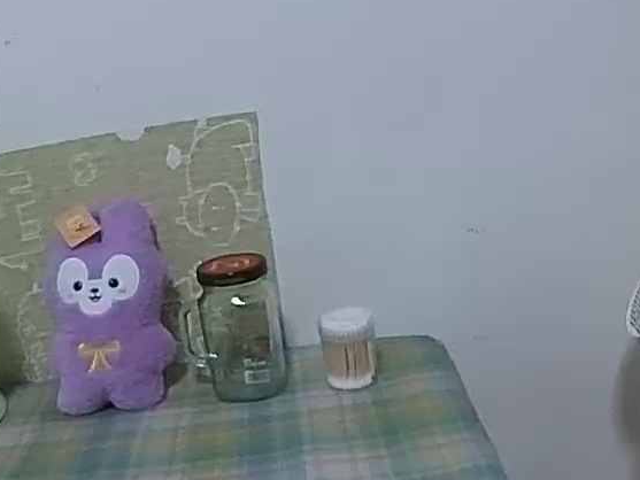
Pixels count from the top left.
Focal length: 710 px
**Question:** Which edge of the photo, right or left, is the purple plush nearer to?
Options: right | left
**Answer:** left

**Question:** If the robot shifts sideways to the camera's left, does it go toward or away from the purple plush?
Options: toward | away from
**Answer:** toward

